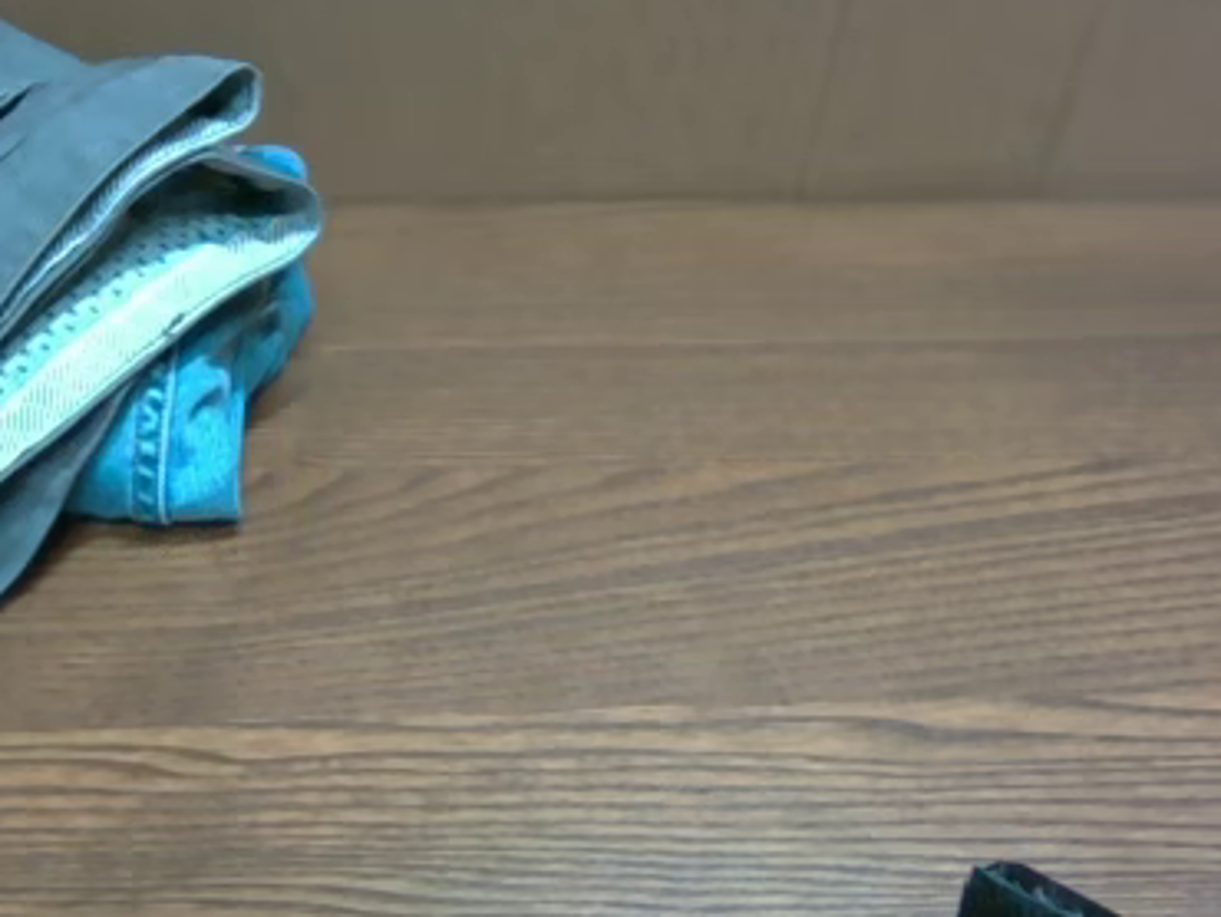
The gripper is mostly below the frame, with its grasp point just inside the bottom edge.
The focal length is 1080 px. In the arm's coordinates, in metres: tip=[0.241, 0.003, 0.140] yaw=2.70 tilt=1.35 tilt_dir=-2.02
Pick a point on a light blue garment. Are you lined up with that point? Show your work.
Light blue garment: at (166, 470)
Spot straight below the gripper: below the image
Error right in the image ≈ -0.094 m
Error up in the image ≈ 0.240 m
Image right, in the arm's axes = (cos(yaw), sin(yaw)) = (cos(2.70), sin(2.70)) = (-0.904, 0.427)
Image up, in the arm's axes = (-sin(yaw), cos(yaw)) = (-0.427, -0.904)
Move = error right × image right + error up × image up = -0.094 × (-0.904, 0.427) + 0.240 × (-0.427, -0.904) = (-0.018, -0.257) m
New position = tip + move = (0.241, 0.003) + (-0.018, -0.257) = (0.223, -0.254) m
Distance to move = √((-0.018)² + (-0.257)²) = 0.258 m
Lined up (within 0.02 m)? 0.258 ≥ 0.02, so no
